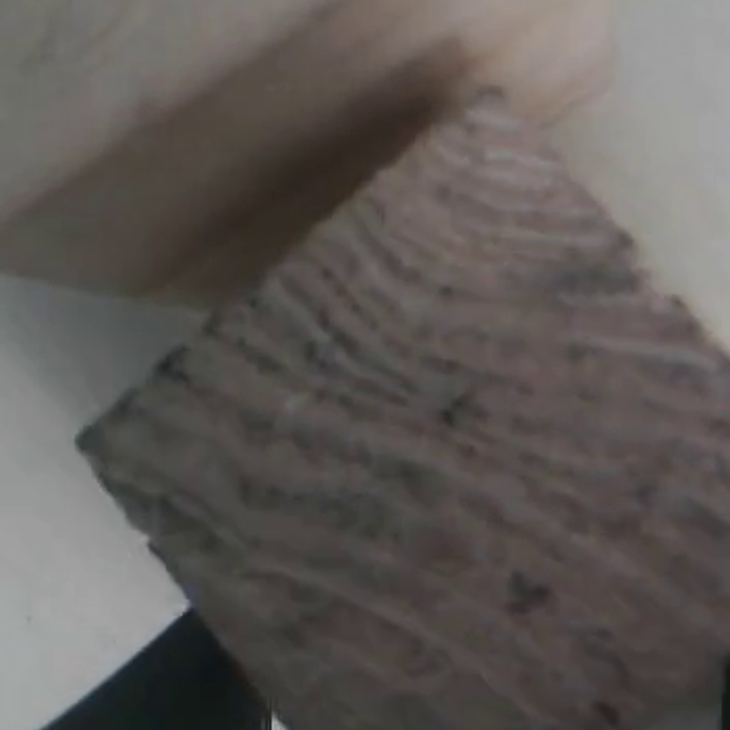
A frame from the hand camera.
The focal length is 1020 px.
Prompt: Would choosing the paler cube at (189, 65) be an error if the request was for whichever of the paler cube at (189, 65) and the dark-grained cube at (480, 521) is further right in the image?
Response: Yes.

Prompt: Counting items across the picture from one side, which side, right or left, should you count from for the dark-grained cube at (480, 521) to be counted after the paler cube at (189, 65)?
Response: Left.

Prompt: Tearing strips off a print of this image starting at its bottom, which of the paler cube at (189, 65) or the dark-grained cube at (480, 521) is torn away first?
Response: The dark-grained cube.

